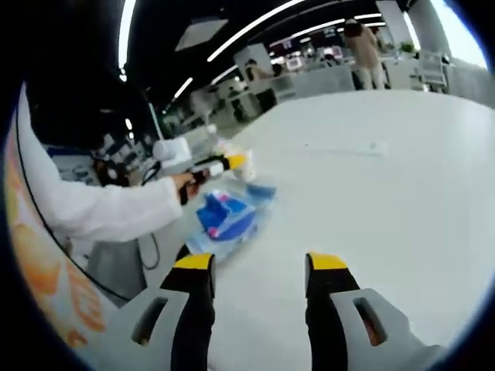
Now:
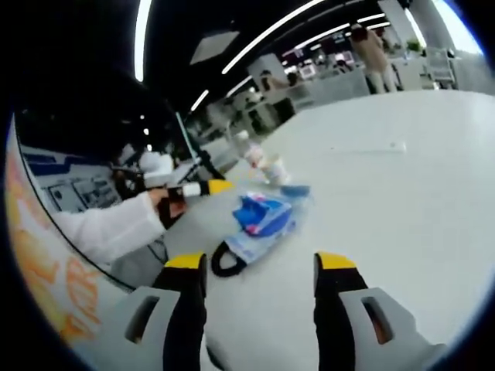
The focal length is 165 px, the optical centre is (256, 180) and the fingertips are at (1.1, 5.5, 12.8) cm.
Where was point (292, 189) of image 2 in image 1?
[258, 189]
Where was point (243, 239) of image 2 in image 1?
[204, 242]
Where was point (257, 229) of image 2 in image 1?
[217, 232]
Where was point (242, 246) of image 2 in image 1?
[202, 249]
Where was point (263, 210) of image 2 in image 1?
[224, 212]
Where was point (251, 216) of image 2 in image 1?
[213, 218]
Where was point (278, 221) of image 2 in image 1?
[239, 225]
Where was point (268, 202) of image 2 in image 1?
[231, 204]
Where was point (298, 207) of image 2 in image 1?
[262, 210]
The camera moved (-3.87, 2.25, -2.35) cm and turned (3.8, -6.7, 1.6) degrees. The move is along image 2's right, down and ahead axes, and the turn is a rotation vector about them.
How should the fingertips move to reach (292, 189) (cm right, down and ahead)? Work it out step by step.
In image 1: (258, 189)
Lens distortion: too large to triangulate
Depth by eye ≈ 38.4 cm
Right of the camera ≈ 8.6 cm
Down from the camera ≈ 2.1 cm
Offset = (right, down, depth) - fingertips = (8.6, 2.1, 38.4) - (1.1, 5.5, 12.8) = (7.5, -3.4, 25.6) cm
Between the fingers? no
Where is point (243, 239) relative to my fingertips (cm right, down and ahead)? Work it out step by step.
In image 1: (204, 242)
Lens distortion: too large to triangulate
Depth by eye ≈ 32.8 cm
Right of the camera ≈ -2.8 cm
Down from the camera ≈ 12.4 cm
Offset = (right, down, depth) - fingertips = (-2.8, 12.4, 32.8) - (1.1, 5.5, 12.8) = (-3.9, 6.9, 20.0) cm
Between the fingers? no
